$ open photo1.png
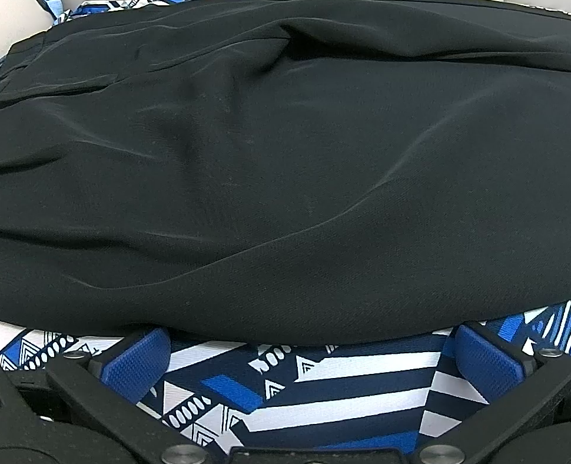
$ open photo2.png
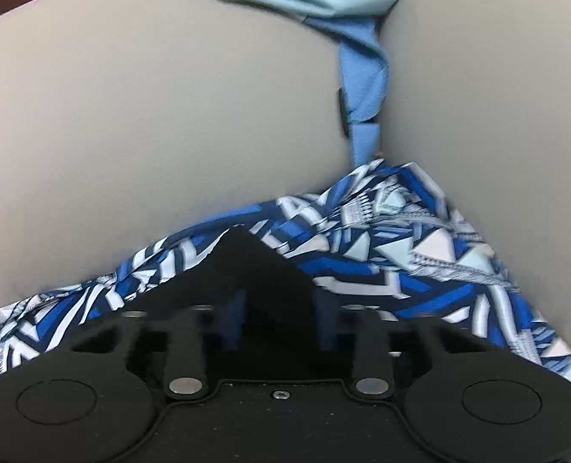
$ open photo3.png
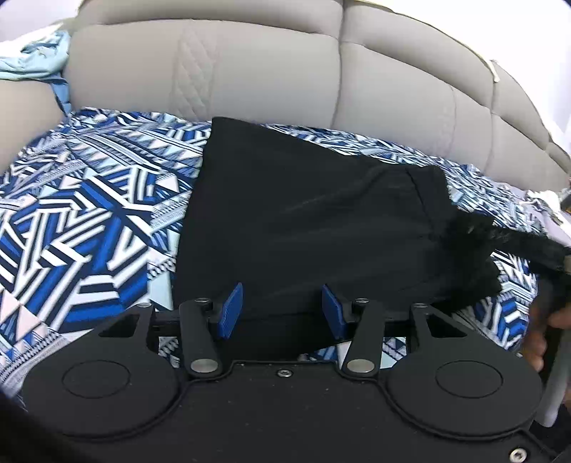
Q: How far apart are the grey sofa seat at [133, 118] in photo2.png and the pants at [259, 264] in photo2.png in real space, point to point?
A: 11.7 cm
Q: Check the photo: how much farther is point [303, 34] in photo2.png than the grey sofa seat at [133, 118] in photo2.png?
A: 4.2 cm
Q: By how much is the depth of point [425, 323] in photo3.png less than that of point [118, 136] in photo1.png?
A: 12.2 cm
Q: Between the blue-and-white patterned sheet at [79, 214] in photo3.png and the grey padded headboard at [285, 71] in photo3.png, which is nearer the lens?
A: the blue-and-white patterned sheet
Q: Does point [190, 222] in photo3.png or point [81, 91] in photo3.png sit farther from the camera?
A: point [81, 91] in photo3.png
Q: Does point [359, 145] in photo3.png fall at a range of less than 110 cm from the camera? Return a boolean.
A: true
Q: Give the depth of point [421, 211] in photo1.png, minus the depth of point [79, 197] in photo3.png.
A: -5.5 cm
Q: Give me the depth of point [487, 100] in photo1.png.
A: 19.3 cm
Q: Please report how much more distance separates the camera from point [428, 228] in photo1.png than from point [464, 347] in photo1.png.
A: 2.7 cm
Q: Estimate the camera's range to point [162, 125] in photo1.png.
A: 20.1 cm
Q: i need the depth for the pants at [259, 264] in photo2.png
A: 16.3 cm
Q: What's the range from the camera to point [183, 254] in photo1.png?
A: 15.0 cm
